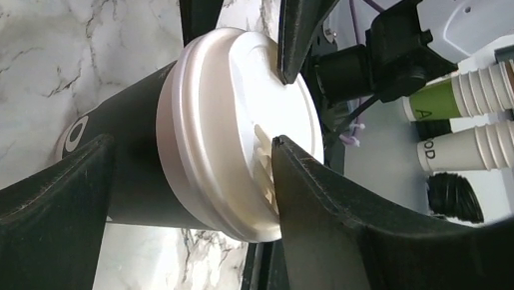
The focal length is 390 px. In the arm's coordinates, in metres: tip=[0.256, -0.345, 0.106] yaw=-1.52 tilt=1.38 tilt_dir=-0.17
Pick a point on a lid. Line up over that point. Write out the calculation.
Lid: at (233, 104)
Where the gripper would land: (191, 146)
Offset right in the image: about -0.006 m, ignoring height (the point only appears right of the landing spot because of the viewpoint)
Offset up in the image: about 0.008 m
Image right, in the arm's axes = (cos(yaw), sin(yaw)) = (cos(-1.52), sin(-1.52)) = (0.051, -0.999)
Image up, in the arm's axes = (-sin(yaw), cos(yaw)) = (0.999, 0.051)
Move = offset right * image right + offset up * image up = -0.006 * (0.051, -0.999) + 0.008 * (0.999, 0.051) = (0.008, 0.006) m
New position = tip + move = (0.256, -0.345) + (0.008, 0.006) = (0.264, -0.339) m
Distance to move = sqrt(0.008^2 + 0.006^2) = 0.010 m
Lined up before moving (within 0.02 m)? 0.010 < 0.02, so yes
